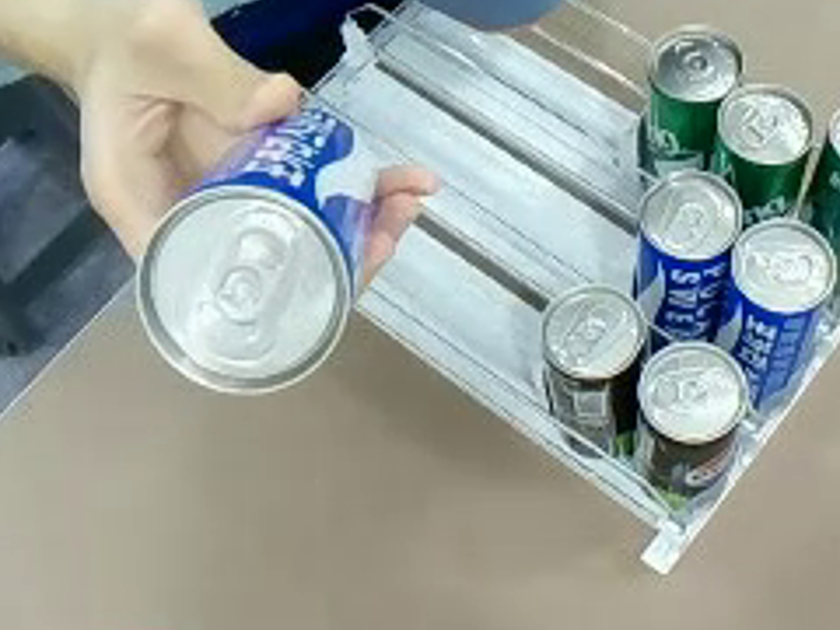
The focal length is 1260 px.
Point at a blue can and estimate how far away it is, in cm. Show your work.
Pixel: (785, 264)
Edge pixels: (729, 309), (819, 322)
Size in pixels = sqrt((819 - 729)^2 + (322 - 309)^2) = 91 px
Actual size: about 4.4 cm
Distance = focal length * actual size / size in pixels = 1260 * 4.4 / 91 = 60.9 cm
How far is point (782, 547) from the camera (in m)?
0.68
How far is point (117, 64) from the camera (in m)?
0.44
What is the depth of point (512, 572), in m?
0.68
